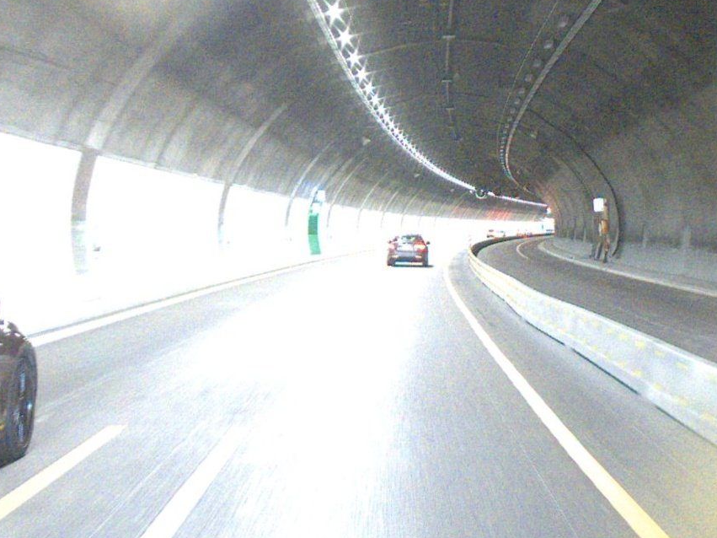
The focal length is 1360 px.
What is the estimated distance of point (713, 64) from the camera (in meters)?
34.5

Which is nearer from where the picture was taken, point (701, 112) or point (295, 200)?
point (701, 112)

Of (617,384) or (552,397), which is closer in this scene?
(552,397)

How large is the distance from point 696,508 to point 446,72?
50.6 m

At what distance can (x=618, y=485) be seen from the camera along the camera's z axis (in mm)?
8338

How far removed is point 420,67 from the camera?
56188mm

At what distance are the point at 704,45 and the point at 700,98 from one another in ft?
17.0

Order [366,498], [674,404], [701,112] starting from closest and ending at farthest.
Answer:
[366,498] → [674,404] → [701,112]

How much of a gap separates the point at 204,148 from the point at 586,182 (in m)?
40.5

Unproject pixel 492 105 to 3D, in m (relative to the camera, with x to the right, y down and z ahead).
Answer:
(7.21, -8.34, 72.61)

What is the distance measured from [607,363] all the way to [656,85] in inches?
1084

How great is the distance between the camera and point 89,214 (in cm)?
3018

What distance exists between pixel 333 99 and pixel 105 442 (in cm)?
4677

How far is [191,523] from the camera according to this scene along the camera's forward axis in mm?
7297

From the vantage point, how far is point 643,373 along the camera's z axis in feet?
42.7

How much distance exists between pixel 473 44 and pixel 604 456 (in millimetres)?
41609

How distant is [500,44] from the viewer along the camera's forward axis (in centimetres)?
4945

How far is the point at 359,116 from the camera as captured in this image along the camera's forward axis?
6671cm

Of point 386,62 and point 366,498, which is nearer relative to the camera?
point 366,498

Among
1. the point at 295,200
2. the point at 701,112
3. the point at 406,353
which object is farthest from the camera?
the point at 295,200

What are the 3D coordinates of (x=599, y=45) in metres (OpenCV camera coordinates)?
(7.53, -6.67, 42.15)

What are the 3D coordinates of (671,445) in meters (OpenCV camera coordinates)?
(2.31, 1.24, 9.99)

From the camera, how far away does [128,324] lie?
2266 centimetres
